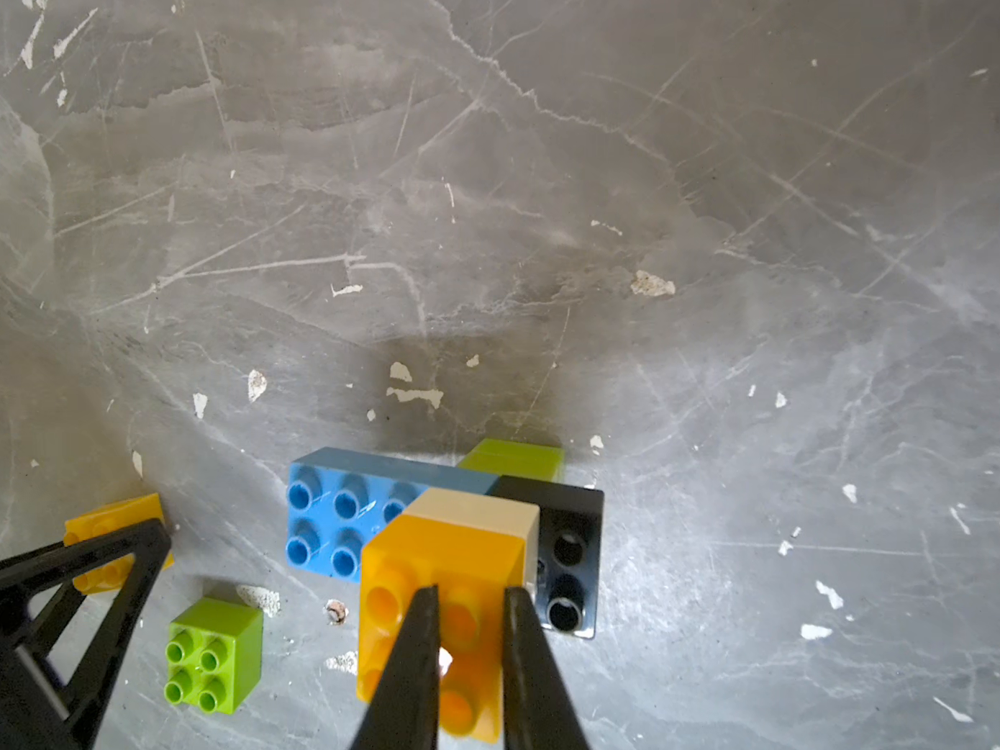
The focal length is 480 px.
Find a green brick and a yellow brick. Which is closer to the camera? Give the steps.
Green brick: at (219, 630), depth: about 18.8 cm
Yellow brick: at (420, 553), depth: about 8.9 cm
Compare the depths: 8.9 < 18.8
Closer to the camera: yellow brick
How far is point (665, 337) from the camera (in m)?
0.166
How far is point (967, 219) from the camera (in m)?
0.150
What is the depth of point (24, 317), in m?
0.210
